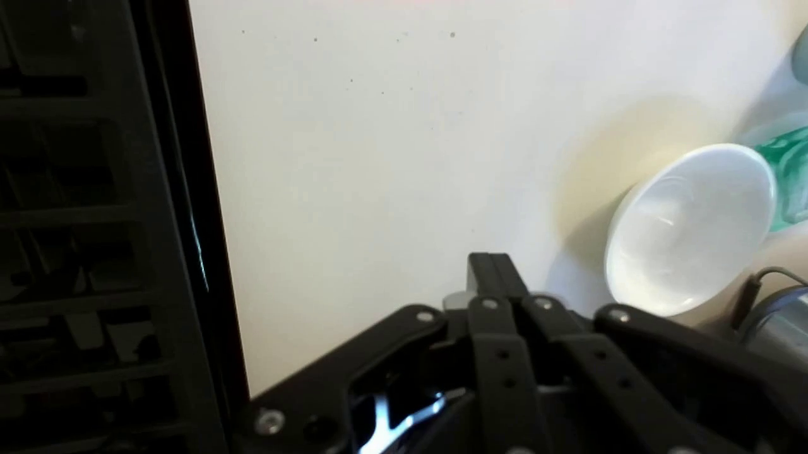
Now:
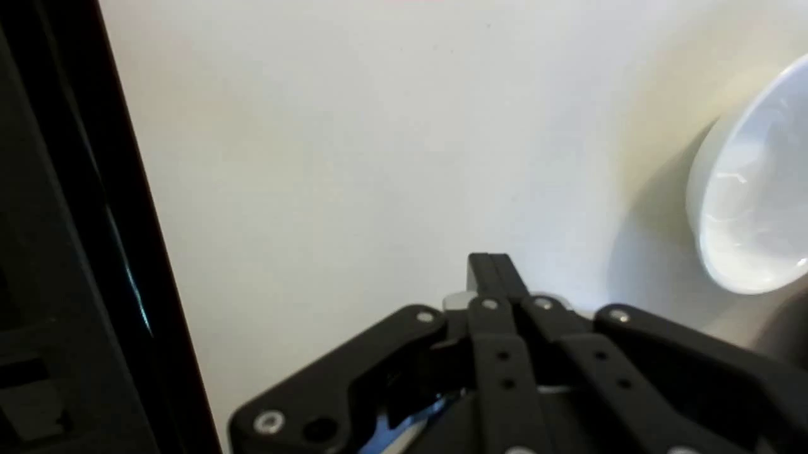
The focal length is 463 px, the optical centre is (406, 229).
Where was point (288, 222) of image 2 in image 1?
[308, 233]
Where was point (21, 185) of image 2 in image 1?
[151, 205]
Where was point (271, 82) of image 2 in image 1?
[306, 142]
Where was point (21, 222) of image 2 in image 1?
[147, 226]
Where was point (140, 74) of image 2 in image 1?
[223, 133]
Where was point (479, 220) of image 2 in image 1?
[445, 242]
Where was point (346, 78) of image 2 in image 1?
[357, 142]
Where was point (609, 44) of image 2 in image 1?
[551, 128]
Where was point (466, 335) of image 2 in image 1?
on the gripper
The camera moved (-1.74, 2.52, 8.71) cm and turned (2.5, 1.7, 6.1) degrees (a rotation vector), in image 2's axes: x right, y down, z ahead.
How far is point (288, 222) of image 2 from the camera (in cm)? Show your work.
In image 1: (308, 233)
Lens distortion: small
Without the rotation = (308, 233) rotated by (-2.5, -1.7, -6.1) degrees = (295, 265)
Disparity in y = 265 - 222 = 43 px
Pixels from centre = 265 - 229 = 36 px
Depth = (focal length × move down - pixels from centre × move ahead) / disparity = (463 × 2.52 - 36 × 8.71) / 43 = (1166.76 - 313.56) / 43 = 853.2 / 43 = 19.8 cm
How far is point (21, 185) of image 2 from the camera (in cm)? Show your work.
In image 1: (151, 205)
Lens distortion: small
Without the rotation = (151, 205) rotated by (-2.5, -1.7, -6.1) degrees = (133, 253)
Disparity in x = 133 - 21 = 112 px
Pixels from centre = 133 - 406 = -273 px
Depth = (focal length × move right - pixels from centre × move ahead) / disparity = (463 × (-1.74) - (-273) × 8.71) / 112 = (-805.62 - (-2377.83)) / 112 = 1572.21 / 112 = 14.0 cm
